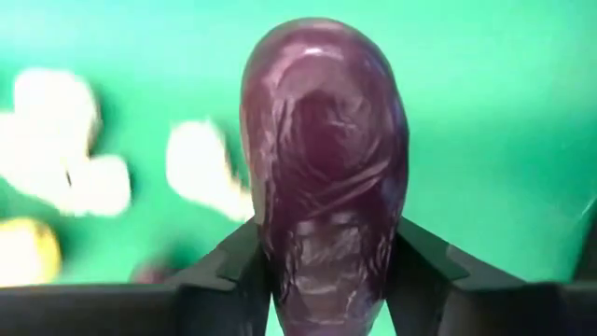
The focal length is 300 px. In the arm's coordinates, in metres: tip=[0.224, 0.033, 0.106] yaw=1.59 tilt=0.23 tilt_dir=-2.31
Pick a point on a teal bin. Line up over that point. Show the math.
Teal bin: pixel (492, 59)
Going straight down, the gripper lands at: (325, 218)
Offset right in the picture ≈ 0.097 m
Offset up in the picture ≈ 0.069 m
Picture right, in the arm's axes = (cos(yaw), sin(yaw)) = (cos(1.59), sin(1.59)) = (-0.019, 1.000)
Picture up, in the arm's axes = (-sin(yaw), cos(yaw)) = (-1.000, -0.019)
Move = offset right × picture right + offset up × picture up = 0.097 × (-0.019, 1.000) + 0.069 × (-1.000, -0.019) = (-0.071, 0.096) m
Target = tip + move = (0.224, 0.033) + (-0.071, 0.096) = (0.153, 0.129) m
Length of the move = √((-0.071)² + 0.096²) = 0.119 m
Already lined up (within 0.02 m)? 0.119 ≥ 0.02, so no
